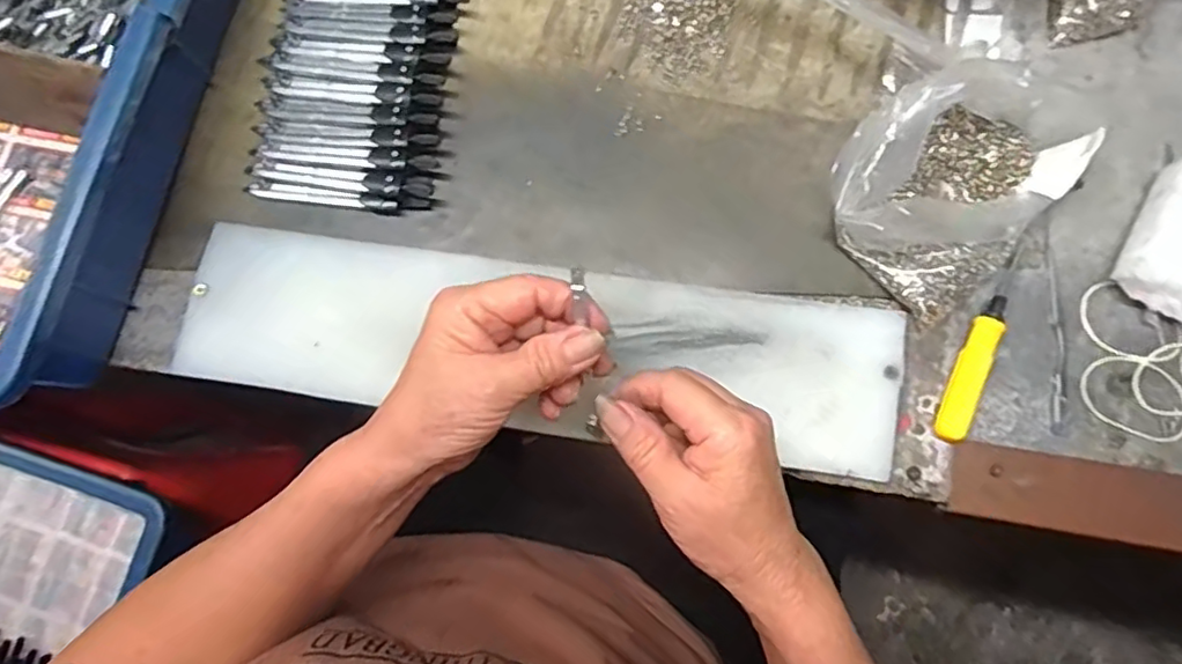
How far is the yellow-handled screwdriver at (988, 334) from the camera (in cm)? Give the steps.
Opposite edges: (1027, 228), (949, 442)
True span across the view ≈ 12.5 cm
Span in the image = √((1027 - 949)² + (442 - 228)²) = 228 px
Focal length ≈ 700 px
Depth = focal length × true span / span in the image = 700 × 12.5 / 228 = 38.4 cm
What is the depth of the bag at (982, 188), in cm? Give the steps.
Opposite edges: (1081, 94), (897, 301)
True span across the view ≈ 15.1 cm
Span in the image = √((1081 - 897)² + (301 - 94)²) = 277 px
Depth = focal length × true span / span in the image = 700 × 15.1 / 277 = 38.2 cm
